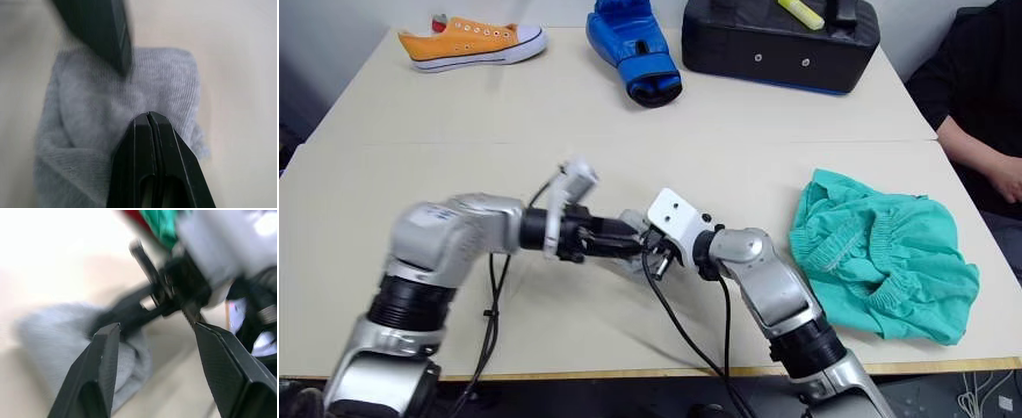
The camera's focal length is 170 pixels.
In this picture, how far from the camera is the socks at <130, 104>?
Answer:
Roughly 9.7 cm
Distance, the socks at <130, 104> to the point at <137, 99>?
Answer:
Roughly 0.5 cm
Estimate how far from the lens the point at <76, 175> is.
Answer:
Roughly 7.3 cm
What's the depth of the point at <49, 185> in this frame?
Answer:
Roughly 7.4 cm
